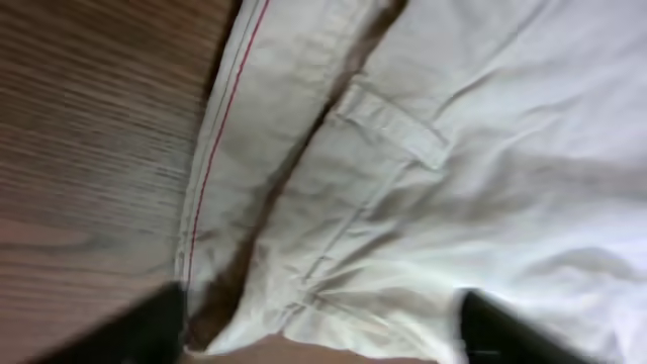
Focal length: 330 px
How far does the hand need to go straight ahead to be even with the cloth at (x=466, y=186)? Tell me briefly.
About 62 mm.

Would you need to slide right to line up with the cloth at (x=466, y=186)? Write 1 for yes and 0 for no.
1

